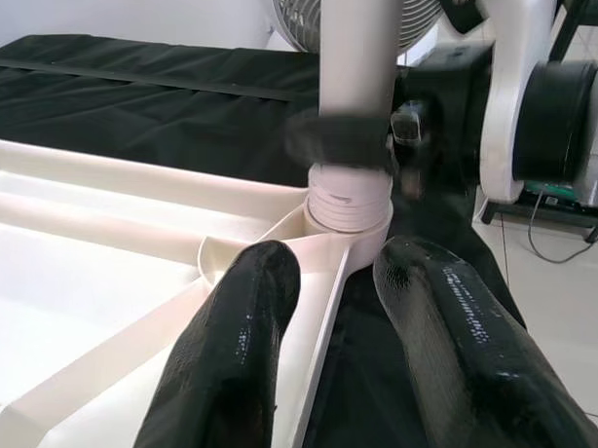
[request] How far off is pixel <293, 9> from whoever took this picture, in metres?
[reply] Approx. 0.496 metres
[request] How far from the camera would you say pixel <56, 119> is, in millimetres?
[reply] Approx. 417 millimetres
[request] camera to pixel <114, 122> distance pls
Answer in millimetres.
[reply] Approx. 400 millimetres
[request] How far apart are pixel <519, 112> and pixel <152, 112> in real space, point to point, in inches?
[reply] Approx. 14.2 inches
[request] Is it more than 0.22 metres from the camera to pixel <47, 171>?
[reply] Yes
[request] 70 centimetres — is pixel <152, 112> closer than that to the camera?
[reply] Yes
